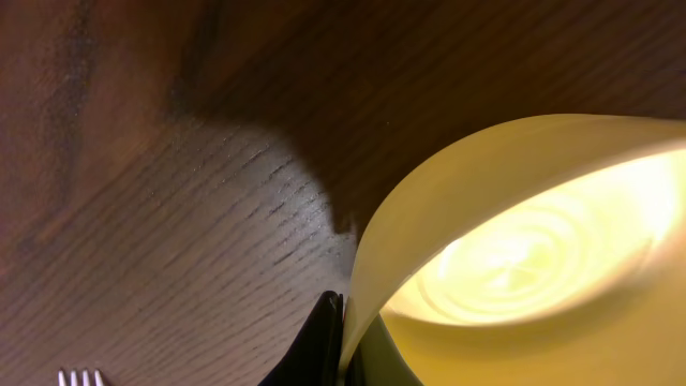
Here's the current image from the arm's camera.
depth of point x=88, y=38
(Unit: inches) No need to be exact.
3 inches.

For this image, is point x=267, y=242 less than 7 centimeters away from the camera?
Nope.

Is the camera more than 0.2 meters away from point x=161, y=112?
Nope.

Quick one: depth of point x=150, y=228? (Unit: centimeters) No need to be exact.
11 centimeters.

